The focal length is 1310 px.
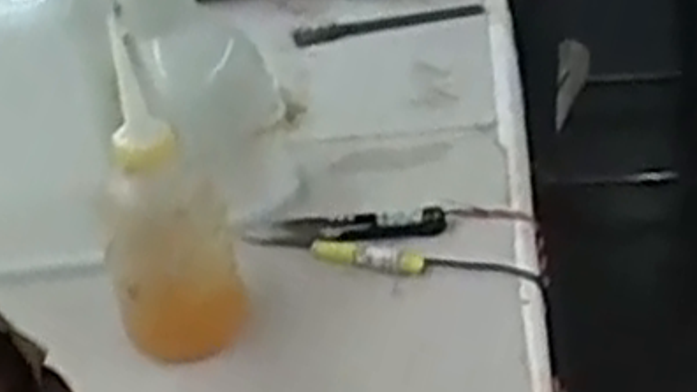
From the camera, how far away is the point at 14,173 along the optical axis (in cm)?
70.2

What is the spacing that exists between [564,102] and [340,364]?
166.0 centimetres

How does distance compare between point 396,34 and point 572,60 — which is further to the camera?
point 572,60

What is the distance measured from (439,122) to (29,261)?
0.272m

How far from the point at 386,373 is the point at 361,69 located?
1.069 feet

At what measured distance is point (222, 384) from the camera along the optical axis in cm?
61.1

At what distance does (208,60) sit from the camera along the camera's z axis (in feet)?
2.412

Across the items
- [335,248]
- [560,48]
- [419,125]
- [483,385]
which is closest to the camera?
[483,385]

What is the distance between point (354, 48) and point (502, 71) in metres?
0.115

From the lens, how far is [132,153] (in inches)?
23.84

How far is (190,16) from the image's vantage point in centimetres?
72.7

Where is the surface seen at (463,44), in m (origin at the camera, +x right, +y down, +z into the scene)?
(0.081, -0.107, 0.924)

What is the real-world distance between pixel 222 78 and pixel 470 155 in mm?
160

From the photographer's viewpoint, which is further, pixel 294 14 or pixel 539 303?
pixel 294 14

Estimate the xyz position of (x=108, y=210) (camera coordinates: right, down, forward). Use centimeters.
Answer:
(-11.7, 0.7, 63.3)

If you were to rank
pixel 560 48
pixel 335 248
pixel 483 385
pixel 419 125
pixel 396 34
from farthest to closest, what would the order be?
1. pixel 560 48
2. pixel 396 34
3. pixel 419 125
4. pixel 335 248
5. pixel 483 385

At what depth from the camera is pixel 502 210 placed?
737 millimetres

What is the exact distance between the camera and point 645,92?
2.467 metres

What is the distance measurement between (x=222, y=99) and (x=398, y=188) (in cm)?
11.6

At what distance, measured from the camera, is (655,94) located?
252.0 cm

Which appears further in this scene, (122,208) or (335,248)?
(335,248)

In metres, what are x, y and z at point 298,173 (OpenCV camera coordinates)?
(-0.030, -0.014, 0.783)

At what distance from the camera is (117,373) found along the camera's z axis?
62.1 centimetres
